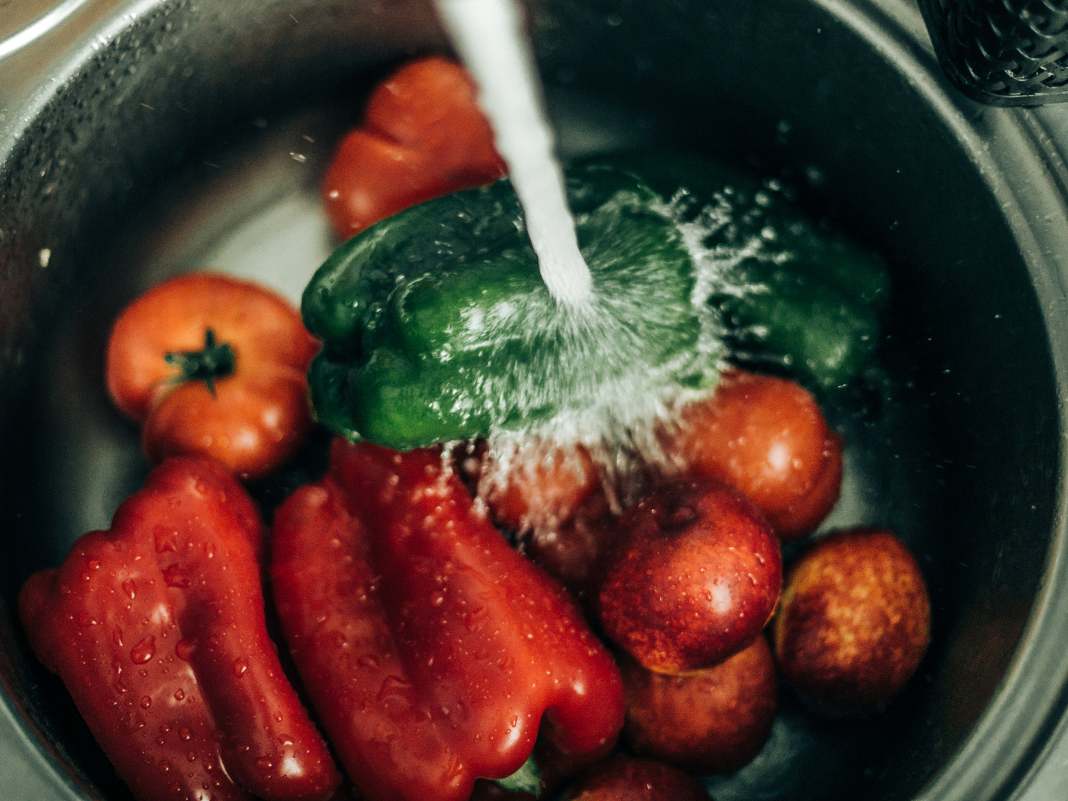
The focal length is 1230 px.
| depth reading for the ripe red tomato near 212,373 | 408 millimeters |
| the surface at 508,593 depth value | 362 millimeters |
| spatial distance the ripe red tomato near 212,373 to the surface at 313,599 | 88 millimeters |
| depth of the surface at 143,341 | 410 millimeters |
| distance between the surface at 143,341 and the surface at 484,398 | 121 millimeters |
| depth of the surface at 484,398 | 376 millimeters |
